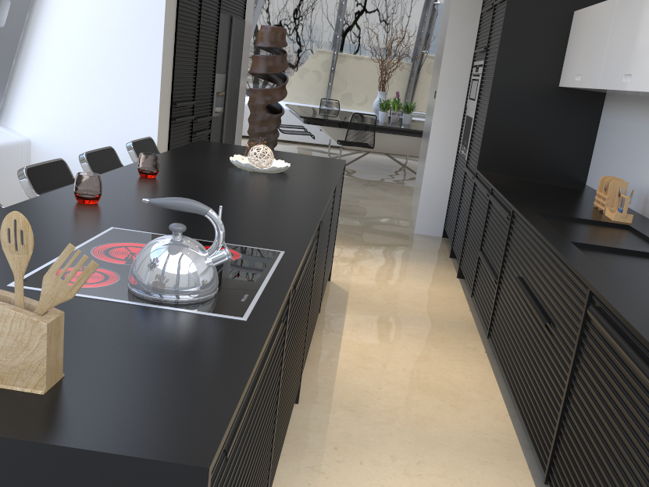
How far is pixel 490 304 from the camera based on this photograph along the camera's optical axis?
399cm

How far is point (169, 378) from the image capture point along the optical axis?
126cm

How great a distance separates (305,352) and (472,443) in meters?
0.83

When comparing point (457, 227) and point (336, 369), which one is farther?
point (457, 227)

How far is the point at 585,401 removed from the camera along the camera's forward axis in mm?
2201

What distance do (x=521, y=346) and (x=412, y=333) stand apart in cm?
102

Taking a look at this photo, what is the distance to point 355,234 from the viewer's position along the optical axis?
6399 millimetres

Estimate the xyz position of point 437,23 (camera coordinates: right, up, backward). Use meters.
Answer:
(2.09, 4.06, -12.83)

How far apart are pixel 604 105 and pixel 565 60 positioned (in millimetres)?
437

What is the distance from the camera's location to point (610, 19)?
4012mm

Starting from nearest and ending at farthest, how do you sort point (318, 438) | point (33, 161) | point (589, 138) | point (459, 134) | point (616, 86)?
point (318, 438) → point (616, 86) → point (589, 138) → point (33, 161) → point (459, 134)

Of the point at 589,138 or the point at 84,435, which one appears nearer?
the point at 84,435

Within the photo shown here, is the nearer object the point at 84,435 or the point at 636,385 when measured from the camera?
the point at 84,435

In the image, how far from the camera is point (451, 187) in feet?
21.7

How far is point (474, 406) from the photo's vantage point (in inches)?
127

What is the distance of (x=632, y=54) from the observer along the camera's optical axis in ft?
11.7

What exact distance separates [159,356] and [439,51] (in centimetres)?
628

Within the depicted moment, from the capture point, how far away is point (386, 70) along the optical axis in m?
10.7

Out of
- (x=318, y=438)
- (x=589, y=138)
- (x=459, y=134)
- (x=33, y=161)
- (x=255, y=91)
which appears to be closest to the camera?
(x=318, y=438)

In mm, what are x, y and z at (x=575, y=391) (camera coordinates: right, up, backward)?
(854, -501, -2323)

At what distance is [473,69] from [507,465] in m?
4.20

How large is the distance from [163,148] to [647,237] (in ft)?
11.7

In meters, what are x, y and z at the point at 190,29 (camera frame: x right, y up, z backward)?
(-1.07, 1.71, -5.60)
